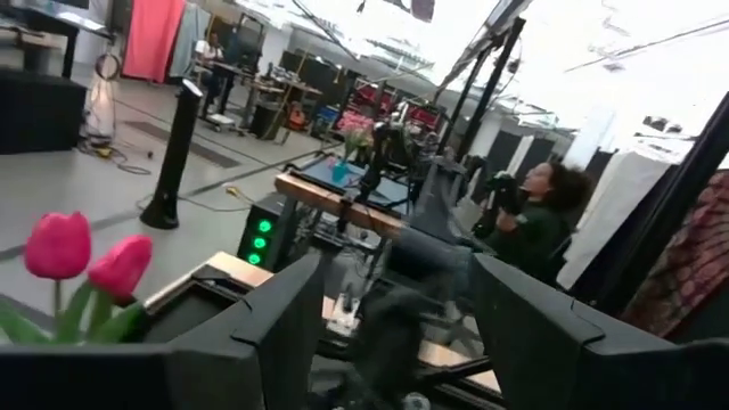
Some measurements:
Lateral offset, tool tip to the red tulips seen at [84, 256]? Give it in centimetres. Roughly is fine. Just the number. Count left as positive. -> 21
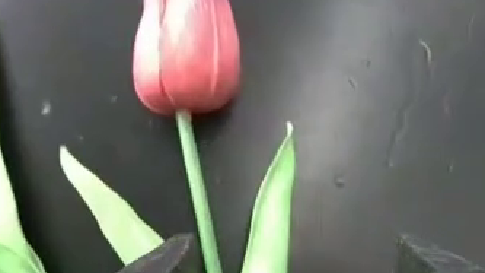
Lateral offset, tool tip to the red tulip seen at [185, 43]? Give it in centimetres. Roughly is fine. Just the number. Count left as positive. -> 3
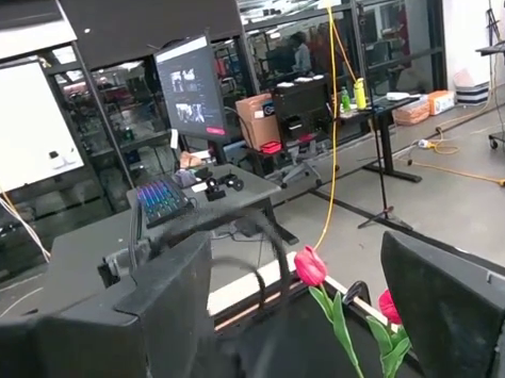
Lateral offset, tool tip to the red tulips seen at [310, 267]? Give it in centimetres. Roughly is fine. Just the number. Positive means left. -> -4
